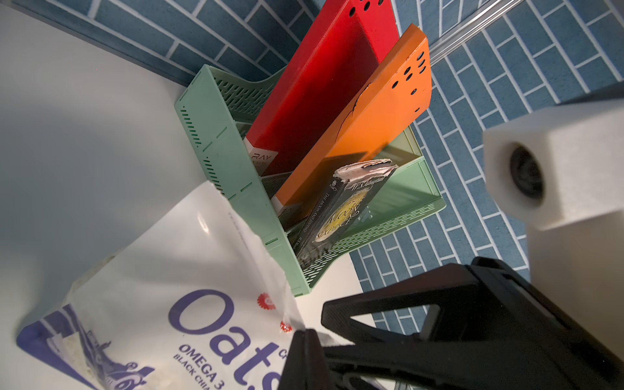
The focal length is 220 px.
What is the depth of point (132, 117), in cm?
28.0
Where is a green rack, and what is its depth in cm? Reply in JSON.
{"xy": [219, 100], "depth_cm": 29.0}
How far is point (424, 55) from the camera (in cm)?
21.7
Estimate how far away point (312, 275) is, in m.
0.350
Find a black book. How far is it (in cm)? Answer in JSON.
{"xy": [358, 180], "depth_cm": 24.7}
